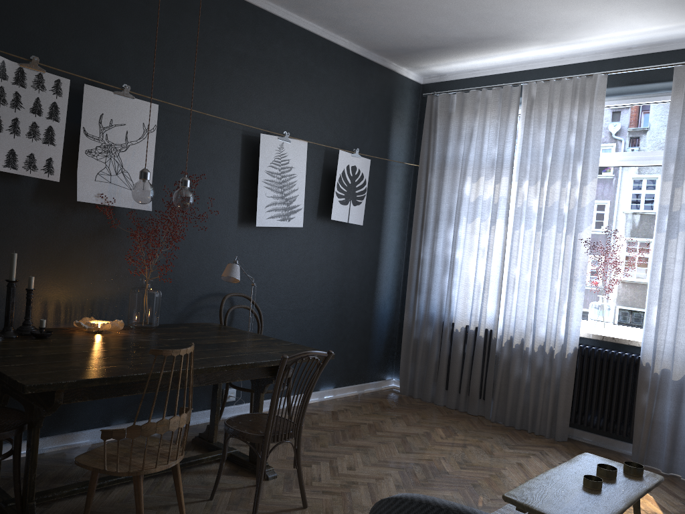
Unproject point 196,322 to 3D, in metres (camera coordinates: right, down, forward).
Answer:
(-0.96, 0.37, 3.89)

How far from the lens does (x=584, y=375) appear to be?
4437mm

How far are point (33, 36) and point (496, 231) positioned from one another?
357cm

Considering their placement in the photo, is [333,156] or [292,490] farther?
[333,156]

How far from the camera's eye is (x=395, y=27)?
4.49 metres

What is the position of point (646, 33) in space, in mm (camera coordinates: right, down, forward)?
(2130, -1629, 4155)

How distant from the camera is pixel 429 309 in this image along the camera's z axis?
5.38 metres

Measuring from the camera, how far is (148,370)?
96.8 inches

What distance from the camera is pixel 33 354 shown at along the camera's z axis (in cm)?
255

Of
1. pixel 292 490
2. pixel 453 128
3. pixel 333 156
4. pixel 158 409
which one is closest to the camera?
pixel 292 490

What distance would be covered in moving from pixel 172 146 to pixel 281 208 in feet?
3.08

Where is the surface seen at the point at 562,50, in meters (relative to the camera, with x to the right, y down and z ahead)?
(1.71, -1.68, 4.63)

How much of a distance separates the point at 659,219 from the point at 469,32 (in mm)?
1921

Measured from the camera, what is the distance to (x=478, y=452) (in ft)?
13.4

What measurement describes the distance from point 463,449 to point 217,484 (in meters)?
1.87

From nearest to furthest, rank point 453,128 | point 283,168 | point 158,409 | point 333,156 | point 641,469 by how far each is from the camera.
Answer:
point 641,469
point 158,409
point 283,168
point 333,156
point 453,128

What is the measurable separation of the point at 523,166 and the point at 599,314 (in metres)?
1.29

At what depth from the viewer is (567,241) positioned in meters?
4.49

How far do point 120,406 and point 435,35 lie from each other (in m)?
3.49

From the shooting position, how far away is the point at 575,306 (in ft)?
14.6

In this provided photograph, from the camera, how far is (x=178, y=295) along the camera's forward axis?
3.93 m

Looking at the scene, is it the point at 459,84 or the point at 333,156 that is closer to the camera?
the point at 333,156

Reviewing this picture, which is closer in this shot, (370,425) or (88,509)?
(88,509)
